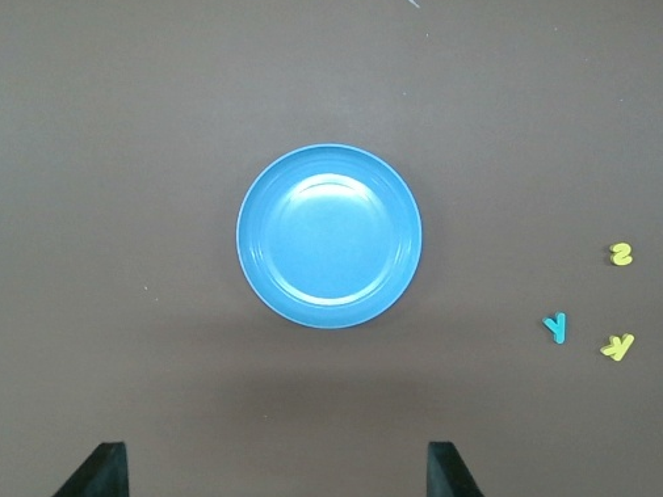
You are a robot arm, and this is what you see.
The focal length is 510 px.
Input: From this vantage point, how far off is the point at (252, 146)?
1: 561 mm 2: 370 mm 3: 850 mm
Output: 1
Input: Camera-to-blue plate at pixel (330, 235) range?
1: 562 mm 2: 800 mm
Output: 1
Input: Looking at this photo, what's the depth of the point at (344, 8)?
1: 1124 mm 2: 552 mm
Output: 2
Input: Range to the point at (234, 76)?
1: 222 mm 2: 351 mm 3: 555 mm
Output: 3
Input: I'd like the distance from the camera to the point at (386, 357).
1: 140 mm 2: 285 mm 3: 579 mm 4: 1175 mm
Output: 3
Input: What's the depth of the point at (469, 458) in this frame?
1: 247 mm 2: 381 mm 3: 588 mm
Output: 3
